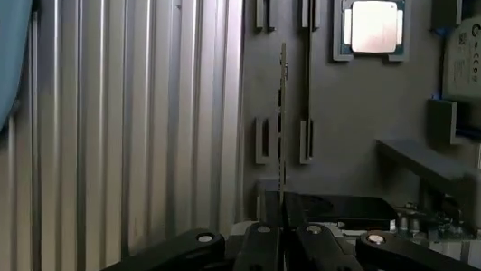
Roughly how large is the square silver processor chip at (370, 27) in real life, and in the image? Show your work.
Physical size ≈ 4.8 cm
Endpoints: (344, 27), (401, 27)
Apparent size = 401 - 344 = 57 px
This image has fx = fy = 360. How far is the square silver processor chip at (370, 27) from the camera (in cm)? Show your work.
Distance = focal length * physical size / apparent size = 360 * 4.8 / 57 = 30.3 cm
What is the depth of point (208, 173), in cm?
31.9
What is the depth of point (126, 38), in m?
0.311
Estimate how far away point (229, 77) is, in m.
0.314
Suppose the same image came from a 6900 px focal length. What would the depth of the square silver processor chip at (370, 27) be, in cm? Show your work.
Distance = focal length * physical size / apparent size = 6900 * 4.8 / 57 = 581.1 cm
